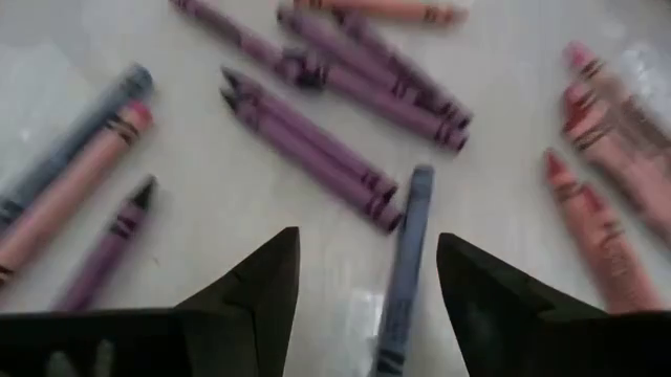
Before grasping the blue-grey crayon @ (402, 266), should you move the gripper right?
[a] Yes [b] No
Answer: [a] Yes
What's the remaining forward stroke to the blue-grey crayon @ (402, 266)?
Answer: 9 mm
